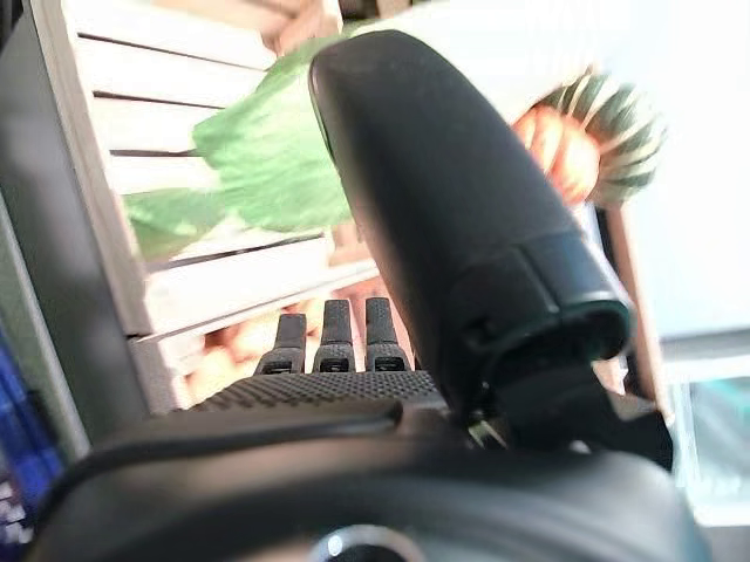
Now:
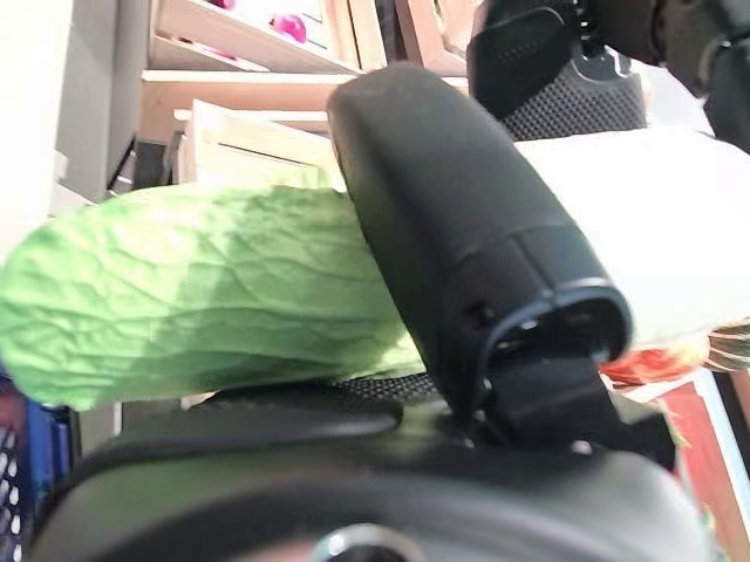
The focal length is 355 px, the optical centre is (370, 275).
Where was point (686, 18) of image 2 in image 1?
out of view
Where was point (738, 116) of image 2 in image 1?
out of view
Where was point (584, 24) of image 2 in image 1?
out of view
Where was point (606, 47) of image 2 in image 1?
out of view
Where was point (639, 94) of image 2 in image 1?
out of view
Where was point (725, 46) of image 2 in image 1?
out of view
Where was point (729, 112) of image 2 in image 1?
out of view
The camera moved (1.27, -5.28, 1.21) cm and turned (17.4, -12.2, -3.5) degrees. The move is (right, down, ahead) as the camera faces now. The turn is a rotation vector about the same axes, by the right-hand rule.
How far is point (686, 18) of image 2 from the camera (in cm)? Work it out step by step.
Match in image 1: out of view, so can't triangulate
Depth by eye ≈ 12.2 cm
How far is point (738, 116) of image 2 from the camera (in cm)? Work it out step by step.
Match in image 1: out of view, so can't triangulate
Depth by eye ≈ 11.2 cm
